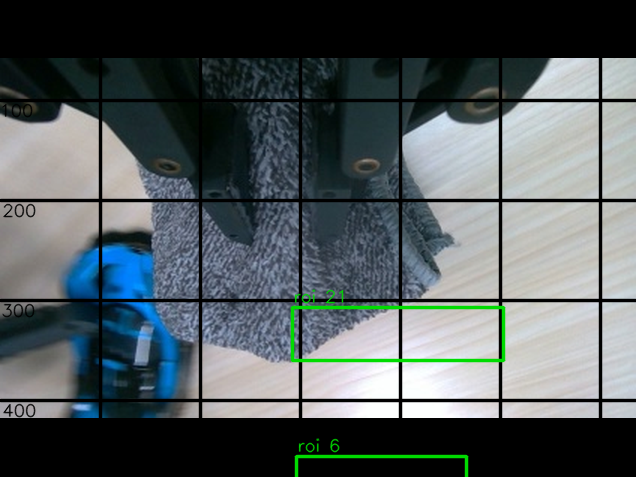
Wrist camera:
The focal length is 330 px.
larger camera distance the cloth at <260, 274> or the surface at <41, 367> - the surface at <41, 367>
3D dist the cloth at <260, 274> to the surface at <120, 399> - 15 cm
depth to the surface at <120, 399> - 18 cm
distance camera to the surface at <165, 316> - 10 cm
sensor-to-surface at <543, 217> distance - 14 cm
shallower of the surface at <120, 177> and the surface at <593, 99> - the surface at <593, 99>
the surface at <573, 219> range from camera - 14 cm
